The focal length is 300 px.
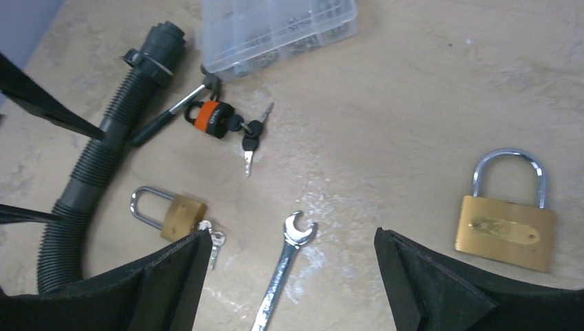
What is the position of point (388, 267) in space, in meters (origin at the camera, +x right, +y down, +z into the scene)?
(0.039, 0.043, 0.129)

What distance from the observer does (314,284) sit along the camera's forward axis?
1.002ft

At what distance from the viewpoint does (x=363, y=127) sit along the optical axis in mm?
331

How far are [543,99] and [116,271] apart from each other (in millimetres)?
353

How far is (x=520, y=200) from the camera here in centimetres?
26.1

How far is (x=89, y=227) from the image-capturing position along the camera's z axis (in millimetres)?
445

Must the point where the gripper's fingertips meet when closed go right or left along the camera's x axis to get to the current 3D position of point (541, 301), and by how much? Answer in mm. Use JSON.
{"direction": "right", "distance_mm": 43}

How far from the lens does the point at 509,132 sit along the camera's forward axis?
0.278 m

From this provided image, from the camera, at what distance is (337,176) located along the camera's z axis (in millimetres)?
327

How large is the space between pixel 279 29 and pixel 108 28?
41.5 centimetres

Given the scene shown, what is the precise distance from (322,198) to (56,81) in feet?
1.984

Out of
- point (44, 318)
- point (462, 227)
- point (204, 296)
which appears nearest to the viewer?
point (44, 318)

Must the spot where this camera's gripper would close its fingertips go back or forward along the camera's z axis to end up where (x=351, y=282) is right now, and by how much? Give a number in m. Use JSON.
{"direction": "forward", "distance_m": 0.147}

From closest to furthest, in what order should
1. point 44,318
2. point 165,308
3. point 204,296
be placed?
point 44,318 < point 165,308 < point 204,296

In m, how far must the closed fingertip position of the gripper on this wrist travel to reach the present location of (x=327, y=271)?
0.175

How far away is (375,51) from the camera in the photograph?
0.352m

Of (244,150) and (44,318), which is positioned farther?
(244,150)

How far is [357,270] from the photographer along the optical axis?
29.5cm

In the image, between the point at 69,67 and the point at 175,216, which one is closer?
the point at 175,216

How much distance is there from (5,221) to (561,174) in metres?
0.496

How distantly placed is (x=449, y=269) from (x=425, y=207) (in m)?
0.215

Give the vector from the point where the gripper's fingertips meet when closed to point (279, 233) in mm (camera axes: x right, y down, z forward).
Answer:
(-17, 36, 188)

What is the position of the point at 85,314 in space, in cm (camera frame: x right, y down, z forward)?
(-4.3, 2.9, 6.0)

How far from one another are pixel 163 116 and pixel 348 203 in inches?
11.65

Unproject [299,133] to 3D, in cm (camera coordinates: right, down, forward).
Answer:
(0.3, -4.3, 35.9)

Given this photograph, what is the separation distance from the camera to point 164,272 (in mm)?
96

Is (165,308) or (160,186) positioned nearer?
(165,308)
